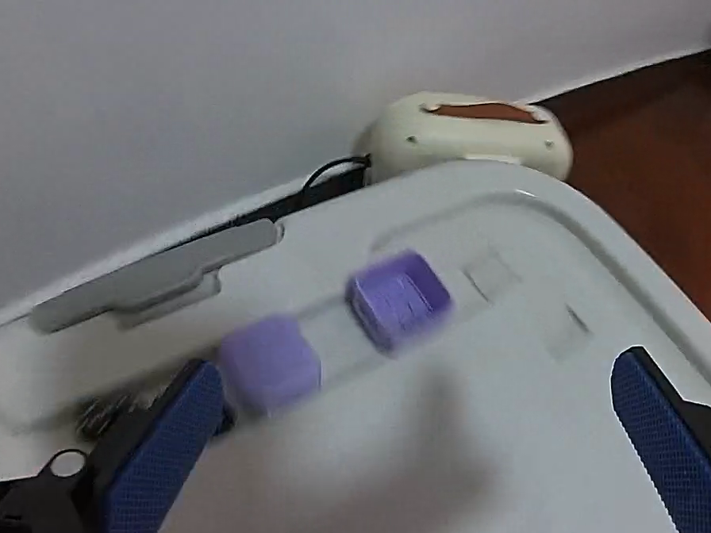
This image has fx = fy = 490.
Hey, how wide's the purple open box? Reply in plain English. 3.6 cm wide.
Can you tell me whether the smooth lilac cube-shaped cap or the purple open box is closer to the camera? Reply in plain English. Looks like the smooth lilac cube-shaped cap.
